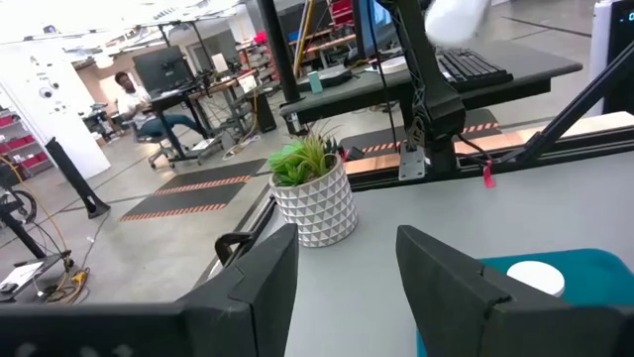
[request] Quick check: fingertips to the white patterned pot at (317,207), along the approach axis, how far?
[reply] about 36.6 centimetres
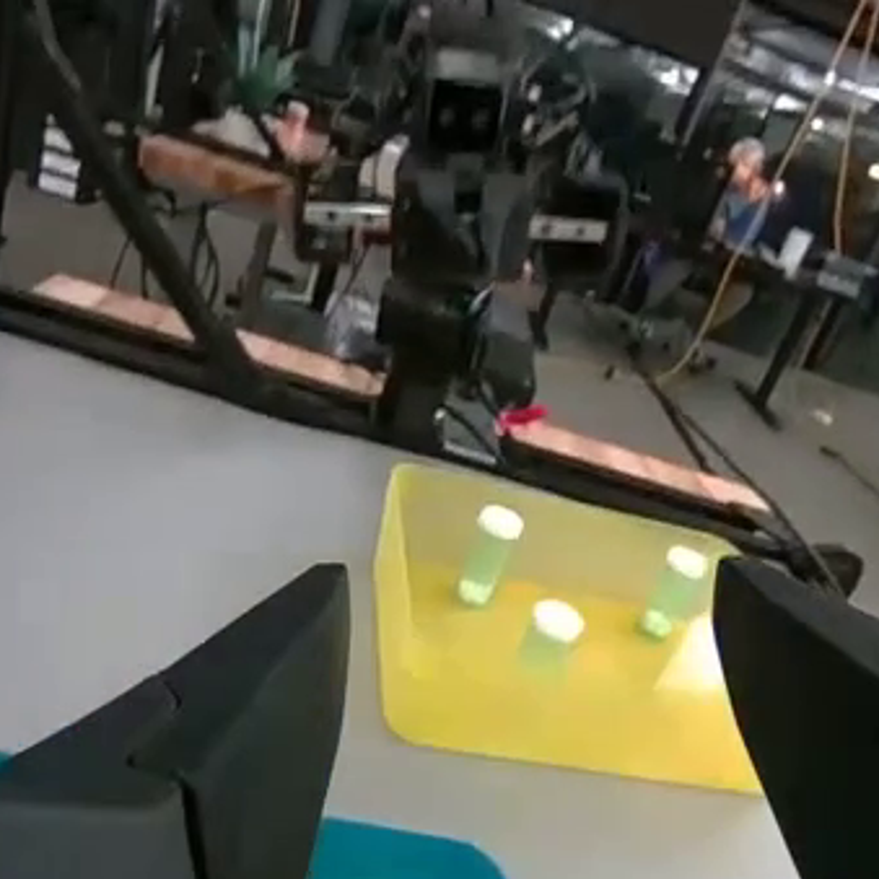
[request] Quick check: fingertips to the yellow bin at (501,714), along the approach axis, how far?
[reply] about 24.6 centimetres
